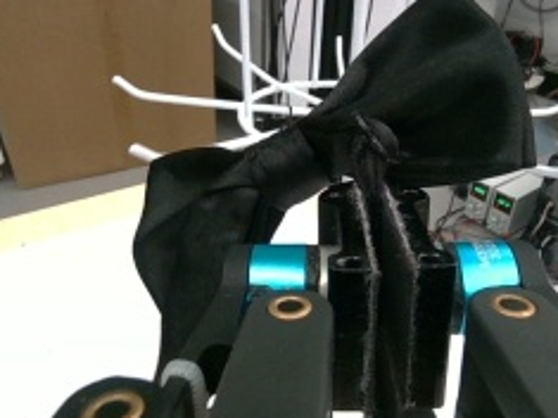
Query: What's the camera depth reading for the point at (134, 309)? Reply in plain English.
Result: Roughly 42.1 cm from the viewpoint.
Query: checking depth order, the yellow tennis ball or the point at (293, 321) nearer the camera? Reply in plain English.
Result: I can't see the yellow tennis ball here.
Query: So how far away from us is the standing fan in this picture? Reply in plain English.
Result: I can't spot any standing fan.
